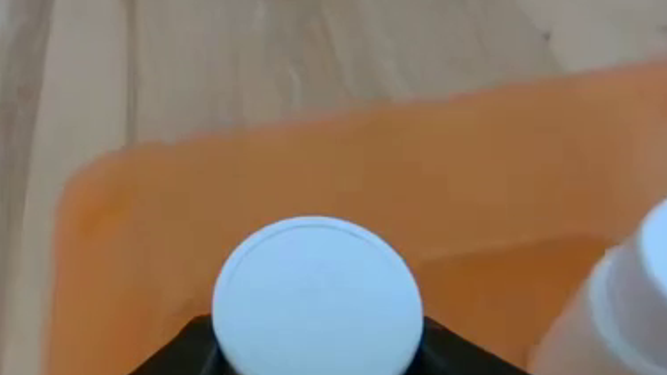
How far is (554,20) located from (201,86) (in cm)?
16.7

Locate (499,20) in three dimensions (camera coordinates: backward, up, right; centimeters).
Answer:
(-29.1, 7.7, 7.6)

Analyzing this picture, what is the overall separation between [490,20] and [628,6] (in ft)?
0.207

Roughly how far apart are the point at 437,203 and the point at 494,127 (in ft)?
0.108

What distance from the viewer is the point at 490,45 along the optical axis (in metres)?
0.279

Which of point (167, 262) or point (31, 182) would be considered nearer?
point (167, 262)

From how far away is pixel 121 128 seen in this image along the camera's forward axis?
0.811 feet

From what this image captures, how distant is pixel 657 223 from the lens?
132 millimetres

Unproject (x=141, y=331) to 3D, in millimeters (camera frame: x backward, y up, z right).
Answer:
(-186, -49, -66)

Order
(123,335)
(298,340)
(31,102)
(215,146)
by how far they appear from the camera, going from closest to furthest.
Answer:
(298,340), (215,146), (123,335), (31,102)

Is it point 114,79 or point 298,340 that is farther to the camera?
point 114,79

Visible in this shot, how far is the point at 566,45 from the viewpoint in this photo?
0.279 m

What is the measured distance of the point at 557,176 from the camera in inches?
8.29

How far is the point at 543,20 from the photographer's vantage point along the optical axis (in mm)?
290

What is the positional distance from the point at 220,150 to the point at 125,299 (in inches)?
2.69

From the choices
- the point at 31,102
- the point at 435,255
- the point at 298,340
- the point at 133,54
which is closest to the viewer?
the point at 298,340

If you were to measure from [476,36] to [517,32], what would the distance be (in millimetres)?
18

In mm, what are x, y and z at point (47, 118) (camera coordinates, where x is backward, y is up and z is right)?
(-251, 32, -132)

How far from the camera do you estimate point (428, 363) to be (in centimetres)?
8.5

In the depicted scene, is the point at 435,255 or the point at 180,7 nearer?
the point at 435,255

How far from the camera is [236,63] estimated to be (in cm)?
27.4

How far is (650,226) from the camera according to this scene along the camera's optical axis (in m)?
0.131
